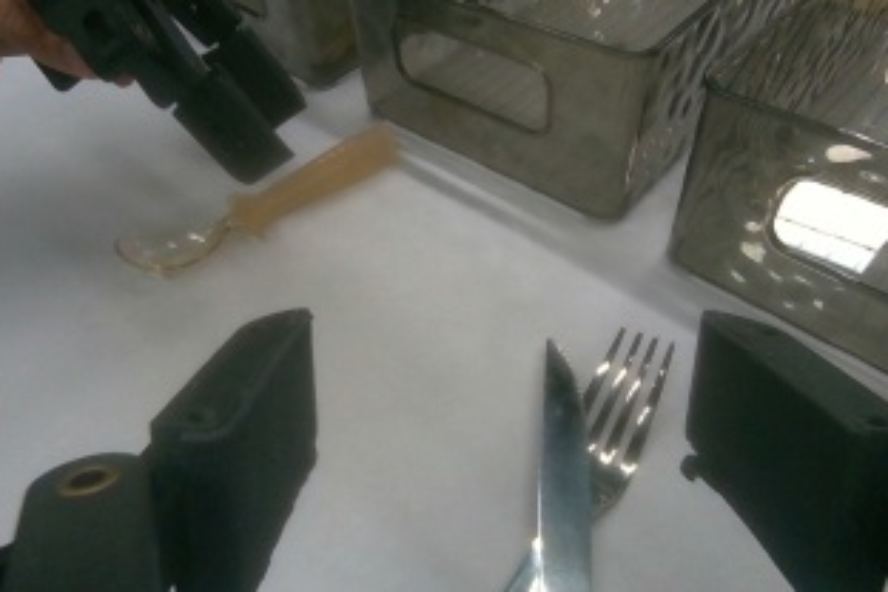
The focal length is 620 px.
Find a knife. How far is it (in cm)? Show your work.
Location: (564, 502)
Endpoints: (539, 495), (590, 495)
Size in pixels = 590 - 539 = 51 px
Physical size ≈ 1.5 cm
Depth = focal length * physical size / size in pixels = 620 * 1.5 / 51 = 18.2 cm
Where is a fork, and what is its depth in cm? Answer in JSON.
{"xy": [616, 402], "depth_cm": 20.3}
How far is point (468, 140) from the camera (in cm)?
28.2
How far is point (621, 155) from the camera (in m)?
0.232
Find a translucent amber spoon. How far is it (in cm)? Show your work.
Location: (360, 157)
Endpoints: (130, 264), (395, 146)
Size in pixels = sqrt((395 - 130)^2 + (264 - 146)^2) = 290 px
Physical size ≈ 12.8 cm
Depth = focal length * physical size / size in pixels = 620 * 12.8 / 290 = 27.4 cm
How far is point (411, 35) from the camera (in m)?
0.266
